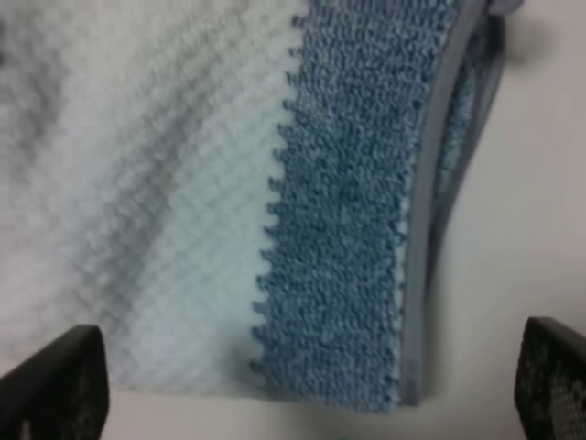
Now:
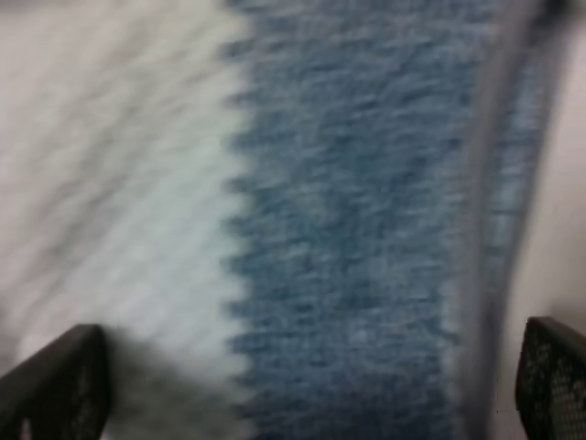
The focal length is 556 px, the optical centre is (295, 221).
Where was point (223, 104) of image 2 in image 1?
[285, 53]
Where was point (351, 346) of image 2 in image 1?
[332, 225]
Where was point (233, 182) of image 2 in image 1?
[283, 103]
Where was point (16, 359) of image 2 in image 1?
[122, 185]
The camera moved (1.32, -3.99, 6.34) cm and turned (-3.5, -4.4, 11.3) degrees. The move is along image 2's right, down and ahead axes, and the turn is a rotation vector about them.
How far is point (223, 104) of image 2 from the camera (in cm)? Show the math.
Match in image 1: (285, 53)
Lens distortion: small
With the camera's turn undone = (285, 53) rotated by (3.5, 4.4, -11.3) degrees = (291, 17)
Disparity in y = 17 - 104 = -87 px
Pixels from centre = 17 - 221 = -204 px
Depth = (focal length * move down - pixels from centre * move ahead) / disparity = (556 * (-3.99) - (-204) * 6.34) / (-87) = (-2218.44 - (-1293.36)) / (-87) = -925.08 / (-87) = 10.6 cm
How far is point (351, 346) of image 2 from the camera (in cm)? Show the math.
Match in image 1: (332, 225)
Lens distortion: small
With the camera's turn undone = (332, 225) rotated by (3.5, 4.4, -11.3) degrees = (372, 179)
Disparity in y = 179 - 346 = -167 px
Pixels from centre = 179 - 221 = -42 px
Depth = (focal length * move down - pixels from centre * move ahead) / disparity = (556 * (-3.99) - (-42) * 6.34) / (-167) = (-2218.44 - (-266.28)) / (-167) = -1952.16 / (-167) = 11.7 cm
